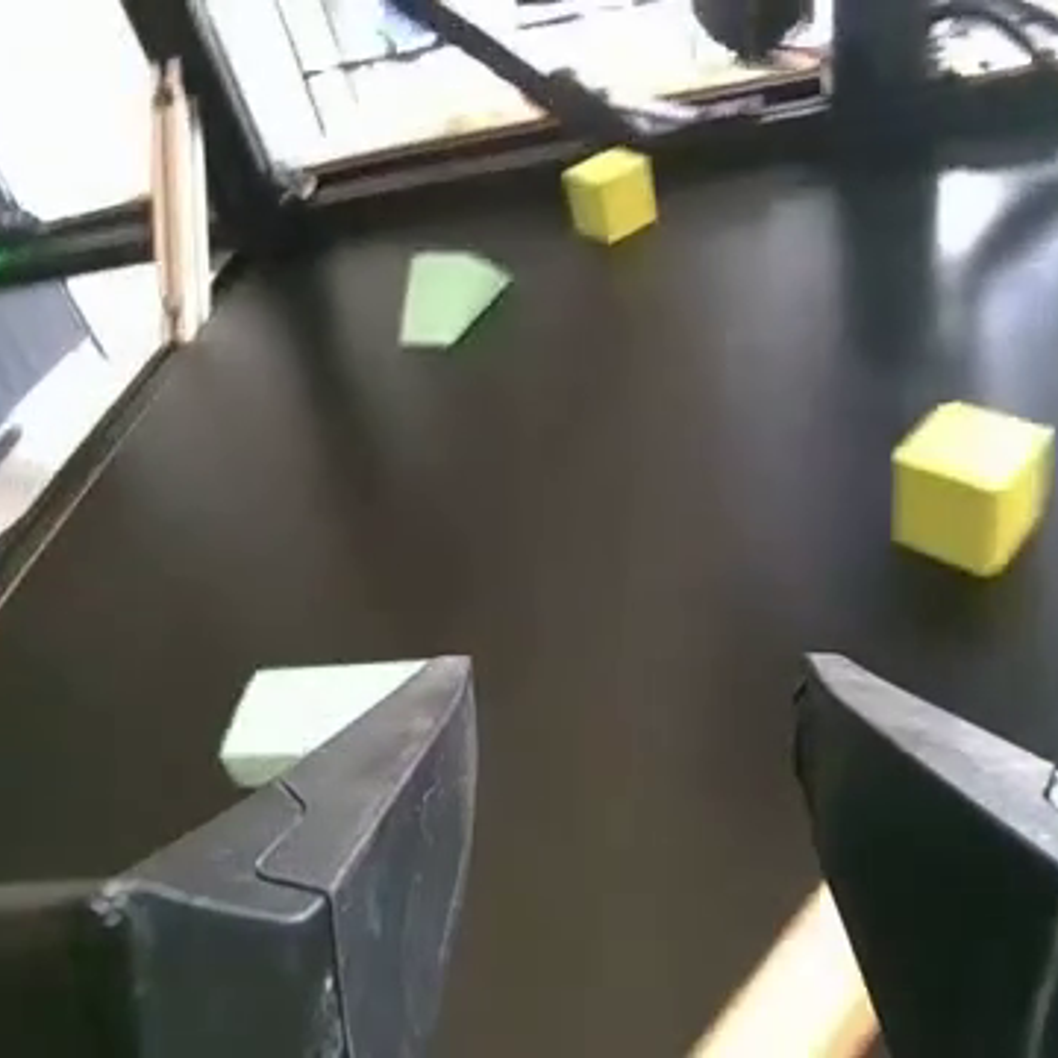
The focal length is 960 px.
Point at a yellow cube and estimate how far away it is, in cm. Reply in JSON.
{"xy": [971, 465], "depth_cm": 24.4}
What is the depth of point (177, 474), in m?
0.389
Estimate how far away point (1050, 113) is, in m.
0.456
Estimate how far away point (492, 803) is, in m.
0.238
